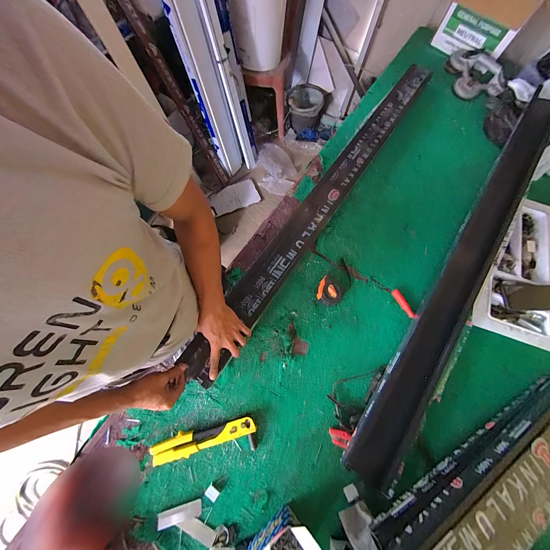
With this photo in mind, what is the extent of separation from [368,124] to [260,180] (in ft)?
2.65

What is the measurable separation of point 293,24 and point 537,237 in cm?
153.2

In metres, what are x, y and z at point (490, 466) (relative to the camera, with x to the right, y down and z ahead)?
(0.457, 0.405, 0.491)

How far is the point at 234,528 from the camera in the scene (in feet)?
1.73

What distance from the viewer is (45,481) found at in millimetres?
1047

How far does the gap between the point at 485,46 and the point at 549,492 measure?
4.974 feet

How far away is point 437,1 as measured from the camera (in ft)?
3.45

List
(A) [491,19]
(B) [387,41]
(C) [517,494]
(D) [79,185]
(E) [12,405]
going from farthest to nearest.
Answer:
1. (B) [387,41]
2. (A) [491,19]
3. (C) [517,494]
4. (E) [12,405]
5. (D) [79,185]

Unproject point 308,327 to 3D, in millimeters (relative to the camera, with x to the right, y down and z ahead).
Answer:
(97, 154, 675)

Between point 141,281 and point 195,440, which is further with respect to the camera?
point 195,440

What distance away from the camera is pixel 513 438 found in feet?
1.70

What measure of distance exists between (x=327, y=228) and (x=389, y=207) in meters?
0.27

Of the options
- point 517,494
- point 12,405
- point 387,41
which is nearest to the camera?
point 12,405

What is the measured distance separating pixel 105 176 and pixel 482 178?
1.14m

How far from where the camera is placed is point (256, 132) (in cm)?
157.0

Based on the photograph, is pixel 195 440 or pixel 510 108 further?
pixel 510 108

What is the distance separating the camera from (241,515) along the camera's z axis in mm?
536

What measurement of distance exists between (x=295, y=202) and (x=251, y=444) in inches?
28.19

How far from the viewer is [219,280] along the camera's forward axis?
482mm

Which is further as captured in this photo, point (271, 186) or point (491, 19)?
point (271, 186)

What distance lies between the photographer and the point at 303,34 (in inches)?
50.12

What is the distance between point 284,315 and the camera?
0.68m

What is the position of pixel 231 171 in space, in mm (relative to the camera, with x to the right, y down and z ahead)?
(-285, -679, 1518)
